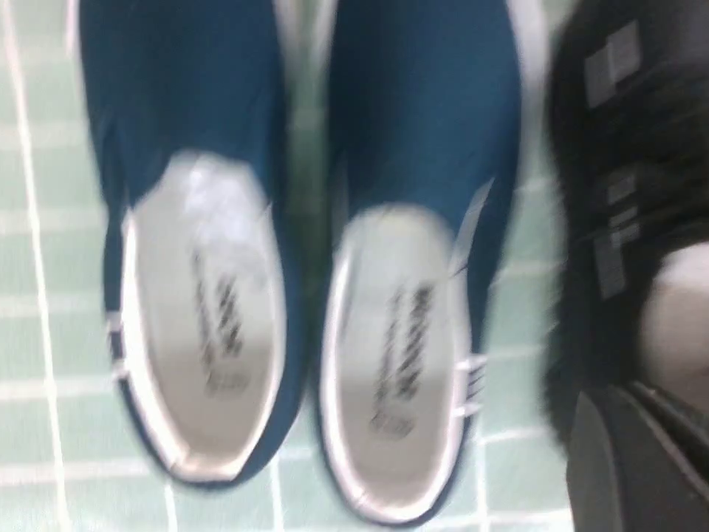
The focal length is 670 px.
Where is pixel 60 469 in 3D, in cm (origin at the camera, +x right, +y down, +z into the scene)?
(-13.2, 9.2, 30.3)

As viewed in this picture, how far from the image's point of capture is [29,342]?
0.994 ft

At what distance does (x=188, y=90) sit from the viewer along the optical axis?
0.887 ft

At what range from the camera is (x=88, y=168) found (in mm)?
310

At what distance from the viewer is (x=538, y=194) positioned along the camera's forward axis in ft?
1.054

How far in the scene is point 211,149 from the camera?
27.3 centimetres

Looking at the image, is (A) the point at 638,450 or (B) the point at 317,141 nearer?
(A) the point at 638,450

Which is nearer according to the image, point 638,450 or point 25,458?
point 638,450

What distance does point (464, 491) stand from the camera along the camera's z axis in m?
0.314

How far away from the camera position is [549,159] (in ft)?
1.053

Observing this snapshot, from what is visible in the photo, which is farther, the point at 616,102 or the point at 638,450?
the point at 616,102

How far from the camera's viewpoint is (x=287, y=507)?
307 millimetres

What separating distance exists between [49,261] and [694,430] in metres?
0.280

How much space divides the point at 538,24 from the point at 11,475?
0.318 m

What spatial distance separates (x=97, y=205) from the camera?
0.310 m

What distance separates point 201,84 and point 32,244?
110 millimetres

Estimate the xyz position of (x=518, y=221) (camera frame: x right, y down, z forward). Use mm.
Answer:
(79, -22, 321)

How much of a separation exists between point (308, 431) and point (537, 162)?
169 millimetres

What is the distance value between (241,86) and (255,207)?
1.96 inches

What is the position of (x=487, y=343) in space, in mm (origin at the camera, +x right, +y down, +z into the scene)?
(65, 38, 321)

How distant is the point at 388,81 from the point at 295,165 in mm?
64
